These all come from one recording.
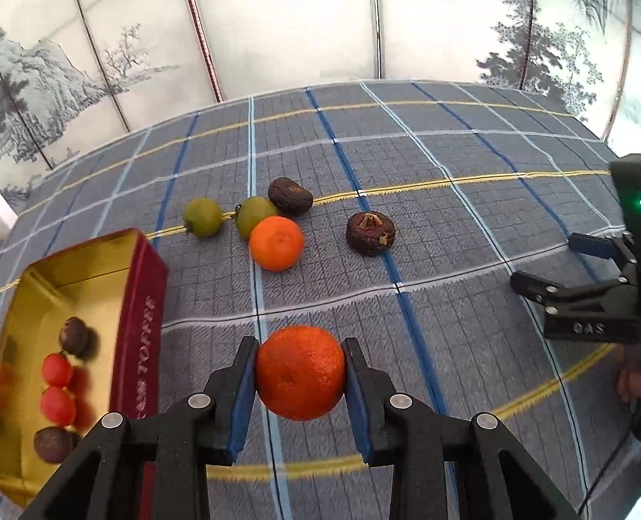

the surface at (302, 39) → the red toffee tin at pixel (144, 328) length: 82.8 cm
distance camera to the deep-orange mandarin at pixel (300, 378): 9.3 cm
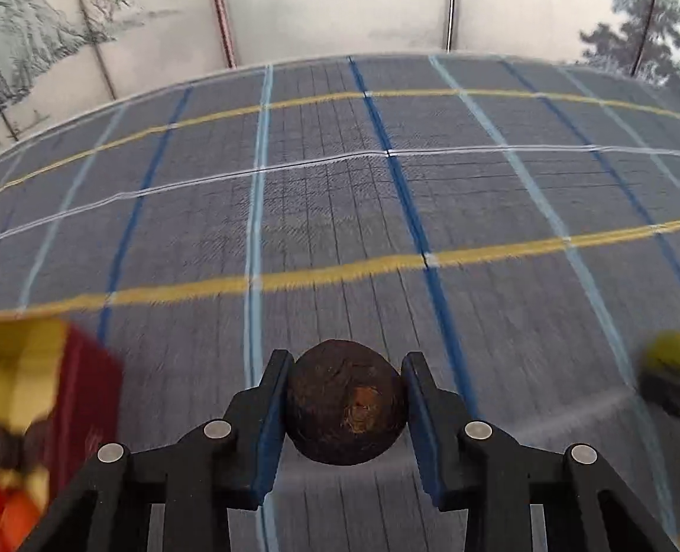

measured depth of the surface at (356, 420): 8.8 cm
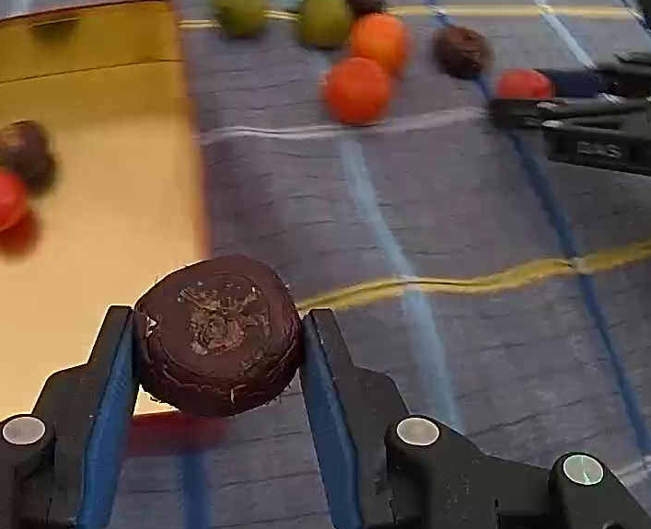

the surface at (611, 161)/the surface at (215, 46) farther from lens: The surface at (215, 46)
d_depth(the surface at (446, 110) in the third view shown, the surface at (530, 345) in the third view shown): 7.8 cm
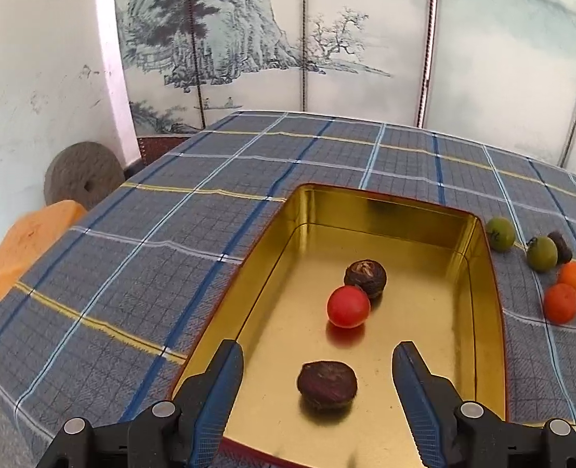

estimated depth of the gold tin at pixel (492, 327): 17.4 cm
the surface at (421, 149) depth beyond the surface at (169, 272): 21.1 cm
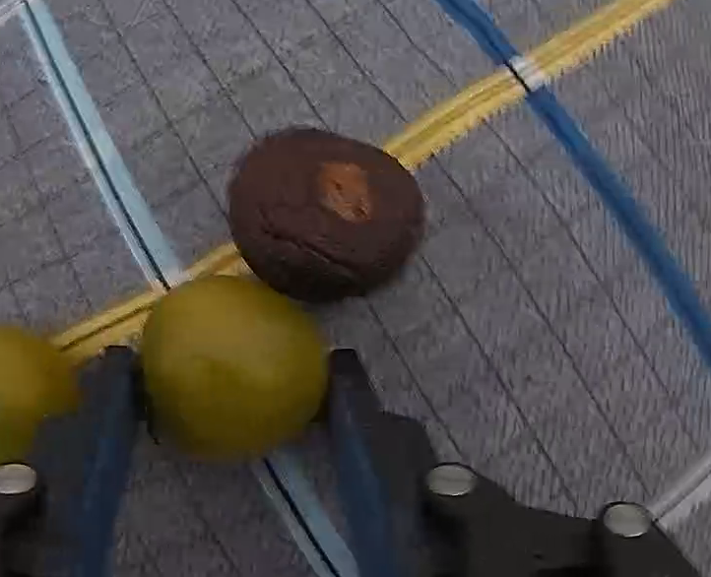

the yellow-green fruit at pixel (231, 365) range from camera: 10.1 cm
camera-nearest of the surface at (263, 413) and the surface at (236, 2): The surface at (263, 413)
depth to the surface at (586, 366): 13.3 cm
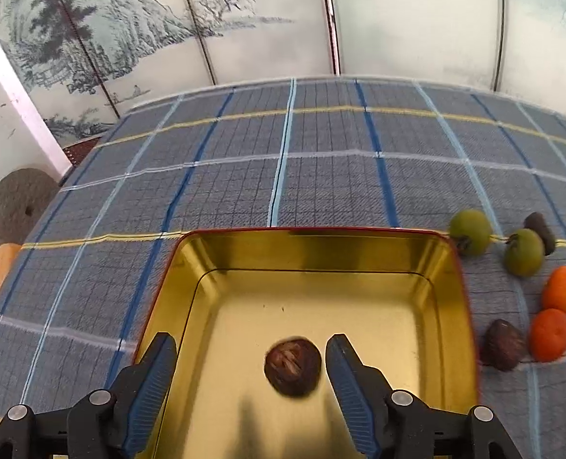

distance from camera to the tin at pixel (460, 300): 14.0 cm
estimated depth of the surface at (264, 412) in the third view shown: 22.5 cm
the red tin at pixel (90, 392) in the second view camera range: 14.3 cm
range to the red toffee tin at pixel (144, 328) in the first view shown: 17.5 cm
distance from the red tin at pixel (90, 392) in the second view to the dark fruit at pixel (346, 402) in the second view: 14.0 cm
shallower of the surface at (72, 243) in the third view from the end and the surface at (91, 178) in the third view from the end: The surface at (72, 243) in the third view from the end
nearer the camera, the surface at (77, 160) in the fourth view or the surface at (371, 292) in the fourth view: The surface at (371, 292) in the fourth view
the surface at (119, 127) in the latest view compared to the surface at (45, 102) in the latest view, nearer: The surface at (119, 127) in the latest view
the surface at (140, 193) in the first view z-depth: 32.0 cm
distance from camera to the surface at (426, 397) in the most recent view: 14.6 cm
